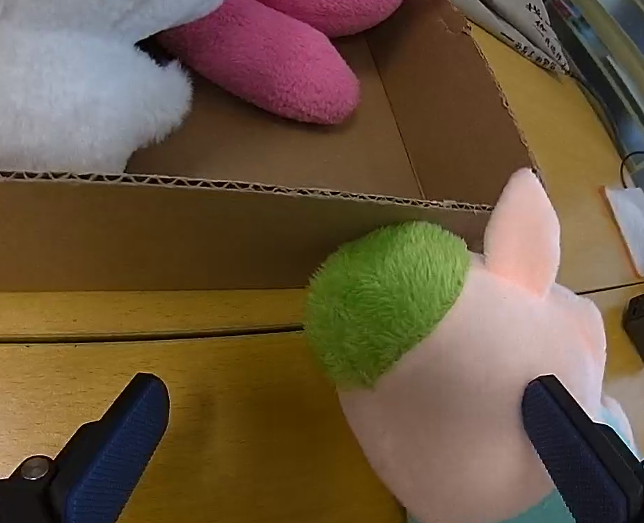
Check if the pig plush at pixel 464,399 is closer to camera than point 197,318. yes
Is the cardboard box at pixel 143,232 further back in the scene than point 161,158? no
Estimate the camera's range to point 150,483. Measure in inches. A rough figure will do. around 5 inches
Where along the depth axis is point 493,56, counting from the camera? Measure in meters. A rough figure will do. around 0.45 meters
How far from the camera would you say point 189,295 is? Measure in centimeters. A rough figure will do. around 17 centimeters
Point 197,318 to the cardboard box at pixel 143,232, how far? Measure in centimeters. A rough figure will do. around 6 centimeters
